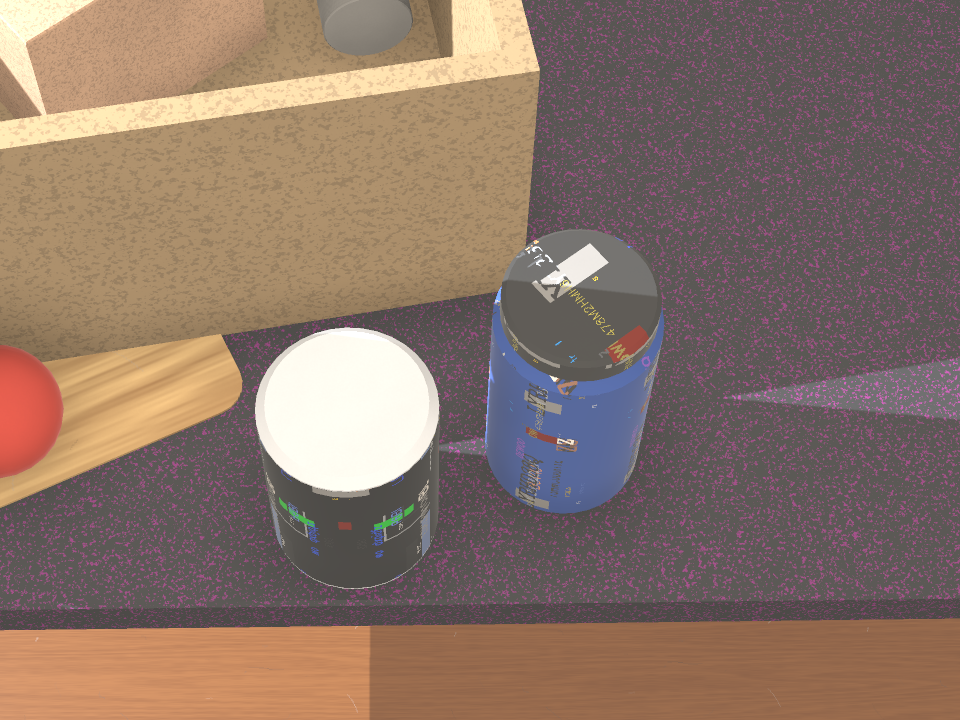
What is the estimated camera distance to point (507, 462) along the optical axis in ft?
2.736

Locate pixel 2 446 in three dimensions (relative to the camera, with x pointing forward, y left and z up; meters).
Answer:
(0.822, 0.206, -0.037)

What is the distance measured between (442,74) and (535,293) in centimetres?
9.7

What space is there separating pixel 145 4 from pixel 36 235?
0.151 meters

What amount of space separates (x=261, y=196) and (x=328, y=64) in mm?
188

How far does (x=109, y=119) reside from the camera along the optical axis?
75.2 centimetres

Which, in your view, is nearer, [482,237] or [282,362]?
[282,362]

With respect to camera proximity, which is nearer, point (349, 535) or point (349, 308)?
point (349, 535)

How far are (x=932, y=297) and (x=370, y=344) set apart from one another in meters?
0.302

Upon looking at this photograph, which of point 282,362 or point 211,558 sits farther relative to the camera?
point 211,558

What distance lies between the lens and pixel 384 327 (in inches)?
35.61

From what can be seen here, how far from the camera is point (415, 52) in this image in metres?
0.980

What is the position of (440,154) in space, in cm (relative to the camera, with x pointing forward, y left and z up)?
(80.6, 1.7, 8.7)

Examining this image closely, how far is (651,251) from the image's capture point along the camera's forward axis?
3.047ft

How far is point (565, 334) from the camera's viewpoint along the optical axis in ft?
2.443

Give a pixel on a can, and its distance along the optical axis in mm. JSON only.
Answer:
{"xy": [350, 455], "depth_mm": 749}

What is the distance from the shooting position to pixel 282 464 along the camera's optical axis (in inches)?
29.53

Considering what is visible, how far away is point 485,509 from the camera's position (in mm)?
860
